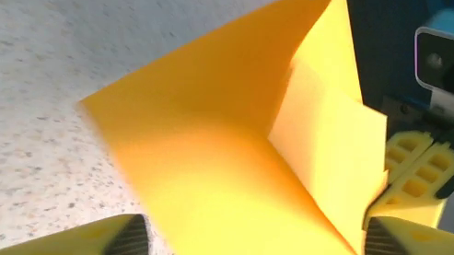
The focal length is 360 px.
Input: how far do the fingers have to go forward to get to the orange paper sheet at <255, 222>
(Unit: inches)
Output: 1.2 in forward.
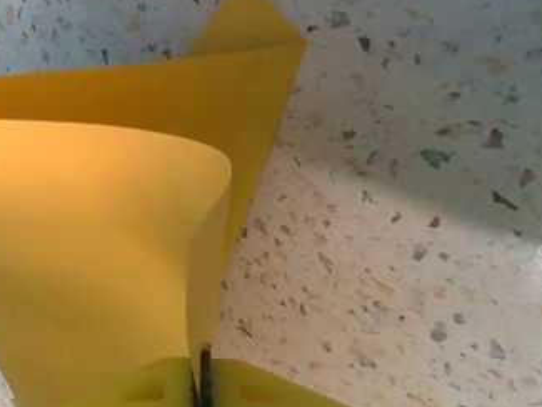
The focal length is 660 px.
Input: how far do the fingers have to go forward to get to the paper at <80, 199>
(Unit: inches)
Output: 1.4 in forward.
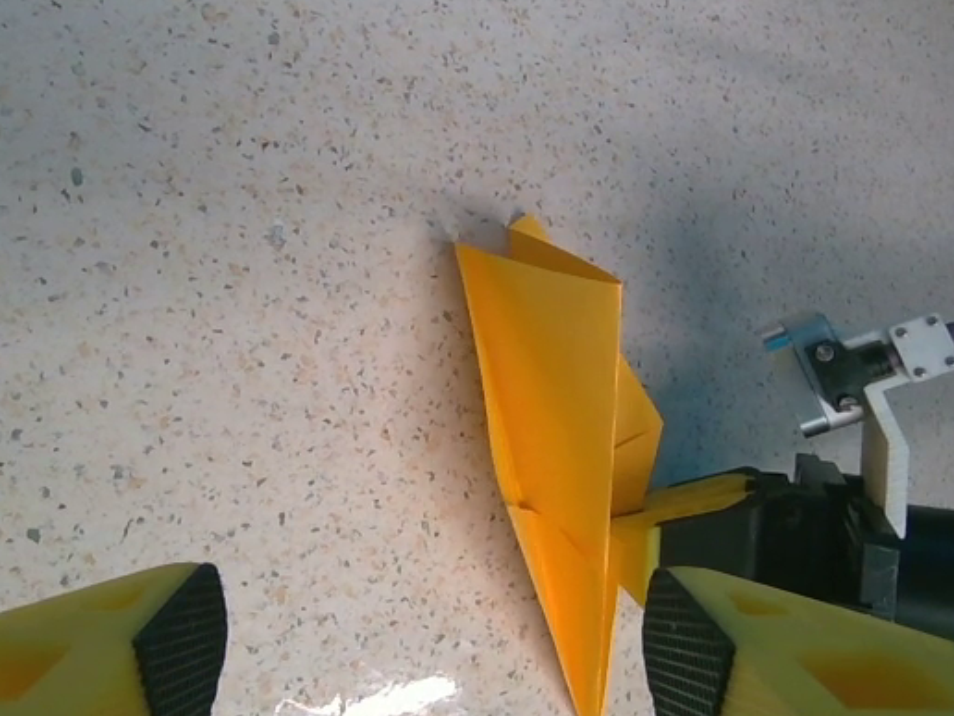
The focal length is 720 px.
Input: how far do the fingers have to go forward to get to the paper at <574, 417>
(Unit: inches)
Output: 5.6 in forward.
